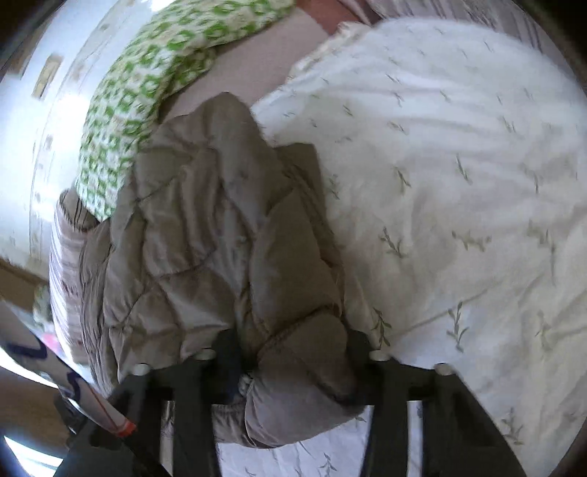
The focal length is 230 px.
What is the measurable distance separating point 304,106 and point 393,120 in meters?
0.142

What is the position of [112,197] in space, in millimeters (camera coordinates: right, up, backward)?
(-408, 127, -390)

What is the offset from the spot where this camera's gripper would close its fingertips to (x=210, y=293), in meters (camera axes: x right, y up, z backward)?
(-0.053, 0.010, -0.010)

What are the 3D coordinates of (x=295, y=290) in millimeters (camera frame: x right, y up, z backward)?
(2, -17, -100)

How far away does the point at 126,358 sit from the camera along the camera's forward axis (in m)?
0.131

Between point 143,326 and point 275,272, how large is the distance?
0.121 m

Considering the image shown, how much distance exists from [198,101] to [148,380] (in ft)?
1.507

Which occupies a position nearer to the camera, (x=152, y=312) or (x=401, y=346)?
(x=401, y=346)

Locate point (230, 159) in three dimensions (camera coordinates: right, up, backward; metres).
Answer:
(-0.042, 0.066, -0.147)

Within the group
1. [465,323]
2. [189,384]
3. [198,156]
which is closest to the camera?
[189,384]

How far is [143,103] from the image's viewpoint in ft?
0.857

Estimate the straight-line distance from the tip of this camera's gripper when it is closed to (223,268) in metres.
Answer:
0.054

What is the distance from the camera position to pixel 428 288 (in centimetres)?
10.8

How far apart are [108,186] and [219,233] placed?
450 millimetres

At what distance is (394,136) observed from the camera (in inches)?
5.99

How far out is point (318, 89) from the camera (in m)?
0.252

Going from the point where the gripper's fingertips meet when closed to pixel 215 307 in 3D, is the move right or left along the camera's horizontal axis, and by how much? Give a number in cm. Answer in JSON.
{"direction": "left", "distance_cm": 4.8}

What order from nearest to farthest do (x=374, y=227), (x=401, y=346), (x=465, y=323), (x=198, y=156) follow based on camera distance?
(x=465, y=323) → (x=401, y=346) → (x=374, y=227) → (x=198, y=156)

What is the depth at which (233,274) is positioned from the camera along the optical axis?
138 mm

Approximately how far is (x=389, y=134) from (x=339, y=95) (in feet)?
0.364

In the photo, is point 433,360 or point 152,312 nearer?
point 433,360

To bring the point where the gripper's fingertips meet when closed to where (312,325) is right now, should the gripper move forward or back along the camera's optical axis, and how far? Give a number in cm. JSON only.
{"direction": "back", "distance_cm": 3.8}

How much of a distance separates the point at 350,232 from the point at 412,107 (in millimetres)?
135

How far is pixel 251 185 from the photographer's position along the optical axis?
13.5 centimetres

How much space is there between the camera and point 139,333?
14.0 centimetres

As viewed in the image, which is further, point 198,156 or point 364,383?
point 198,156

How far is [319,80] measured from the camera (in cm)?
26.4
